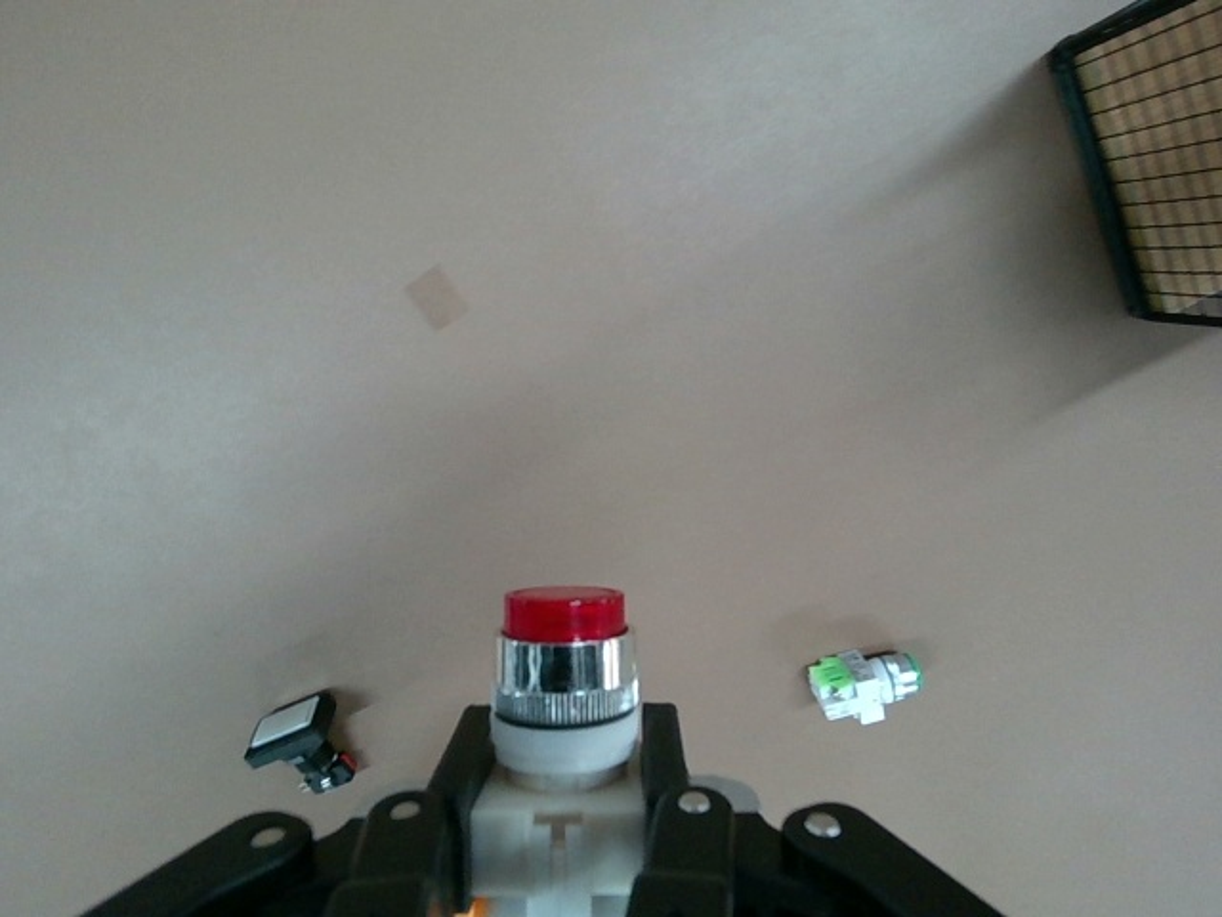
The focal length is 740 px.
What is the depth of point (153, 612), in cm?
44.8
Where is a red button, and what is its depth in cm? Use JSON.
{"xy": [545, 612], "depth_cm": 13.7}
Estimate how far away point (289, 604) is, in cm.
45.0
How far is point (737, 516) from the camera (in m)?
0.445
